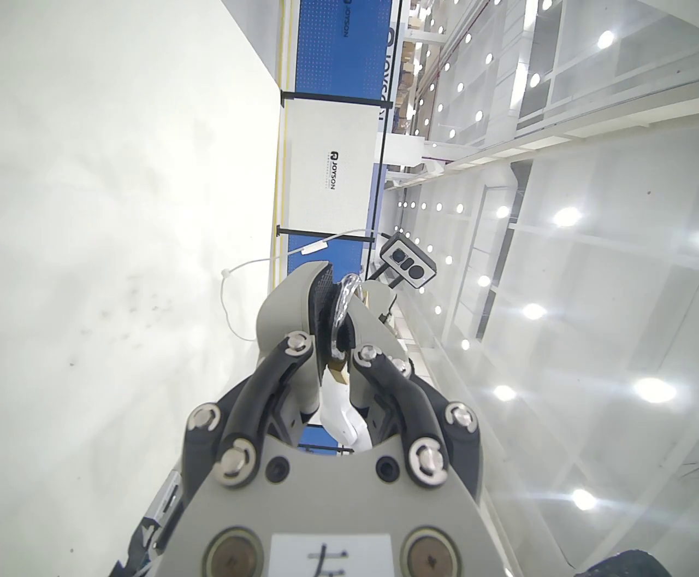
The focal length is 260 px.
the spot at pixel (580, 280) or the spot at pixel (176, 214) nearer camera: spot at pixel (176, 214)
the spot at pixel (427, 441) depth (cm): 6
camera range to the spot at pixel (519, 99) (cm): 407
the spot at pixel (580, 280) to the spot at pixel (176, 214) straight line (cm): 463
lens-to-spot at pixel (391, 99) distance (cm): 236
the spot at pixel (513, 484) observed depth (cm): 391
